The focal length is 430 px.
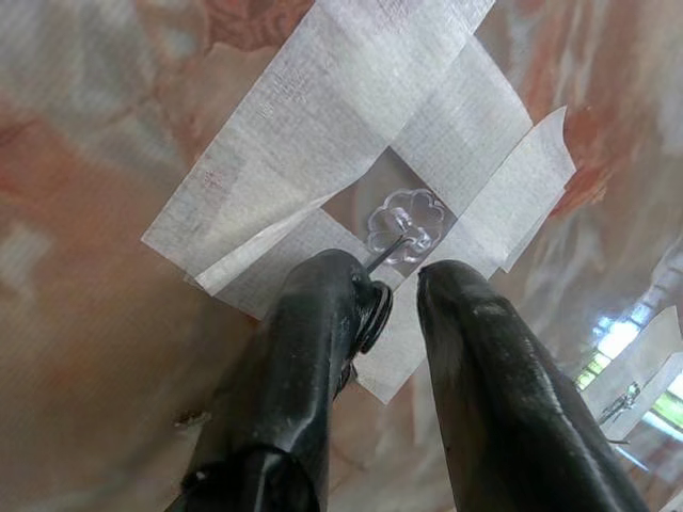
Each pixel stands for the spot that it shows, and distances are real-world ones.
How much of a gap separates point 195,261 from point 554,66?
4.45 inches

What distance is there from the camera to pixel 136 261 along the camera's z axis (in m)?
0.09

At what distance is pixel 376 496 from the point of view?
181 millimetres

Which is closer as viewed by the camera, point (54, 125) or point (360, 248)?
point (54, 125)

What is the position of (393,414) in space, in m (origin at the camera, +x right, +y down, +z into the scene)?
(0.020, 0.061, 0.158)

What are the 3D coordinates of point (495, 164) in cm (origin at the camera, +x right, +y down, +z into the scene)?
(4.7, -2.5, 12.8)

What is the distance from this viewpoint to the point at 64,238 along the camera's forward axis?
85 mm

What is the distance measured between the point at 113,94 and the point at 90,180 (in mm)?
17

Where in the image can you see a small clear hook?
[403, 226]

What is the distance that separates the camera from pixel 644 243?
0.625 feet

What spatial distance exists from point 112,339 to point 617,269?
0.655 ft

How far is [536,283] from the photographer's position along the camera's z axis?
0.17m

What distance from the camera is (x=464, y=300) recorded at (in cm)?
7.9

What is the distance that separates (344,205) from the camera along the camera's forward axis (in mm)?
111

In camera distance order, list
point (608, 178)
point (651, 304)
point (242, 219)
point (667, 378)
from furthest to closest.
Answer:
point (667, 378)
point (651, 304)
point (608, 178)
point (242, 219)

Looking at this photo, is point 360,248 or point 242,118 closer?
point 242,118

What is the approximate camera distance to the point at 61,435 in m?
0.10

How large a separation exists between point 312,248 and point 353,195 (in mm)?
17
